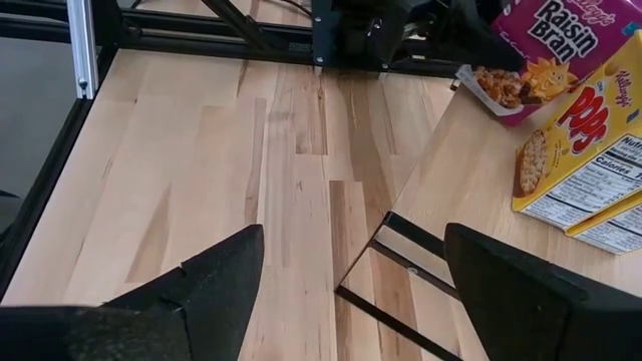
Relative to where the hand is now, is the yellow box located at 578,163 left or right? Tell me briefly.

Right, as far as I can tell.

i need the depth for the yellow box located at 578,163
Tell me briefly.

8.0 in, roughly.

